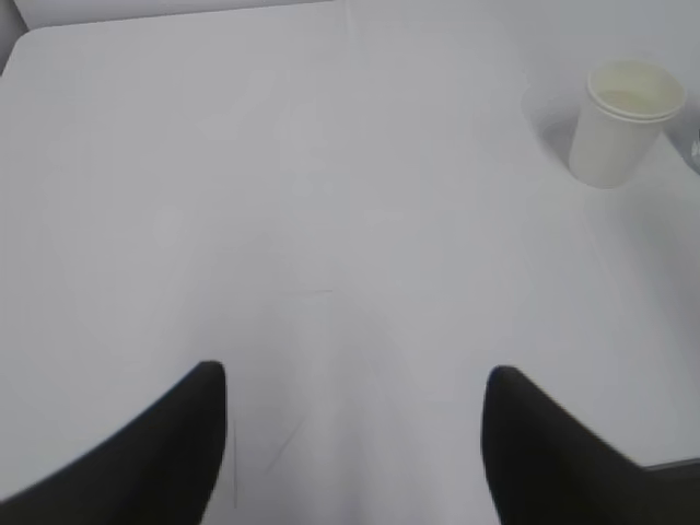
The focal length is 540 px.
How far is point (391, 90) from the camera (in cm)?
54.8
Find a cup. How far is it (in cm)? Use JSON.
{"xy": [623, 120], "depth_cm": 40.0}
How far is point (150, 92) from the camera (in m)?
0.55
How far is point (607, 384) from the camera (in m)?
0.35
